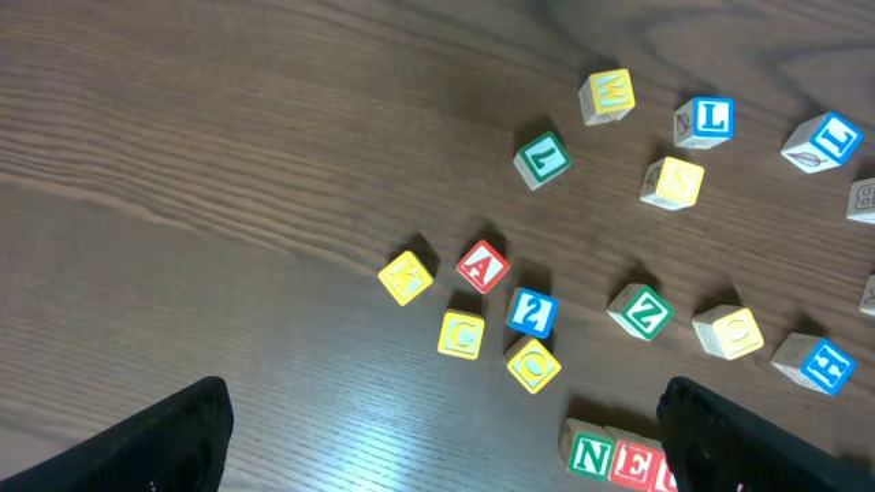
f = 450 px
> What lateral correction lines the TCP up with the yellow cube at <405, 278> (centimeters)? Use a full sentence.
The lateral move that lines the hand up with the yellow cube at <405, 278> is 2.6 cm to the left.
> What lateral correction lines the TCP up with the yellow block at <462, 325> (centimeters)? Use a full sentence.
The lateral move that lines the hand up with the yellow block at <462, 325> is 1.6 cm to the right.
> Along the gripper's pointing direction, how far is the fingertip plane from the yellow block at <462, 325> (centimeters)? Use a full sentence.
The forward distance from the fingertips along the gripper's axis to the yellow block at <462, 325> is 19.5 cm.
> Quick check: fingertips to the yellow cube at <405, 278>, along the approach axis, how far (centimeters)? Use a full sentence.
Ignoring sideways offset, the yellow cube at <405, 278> is ahead of the fingertips along the approach axis by 21.2 cm.
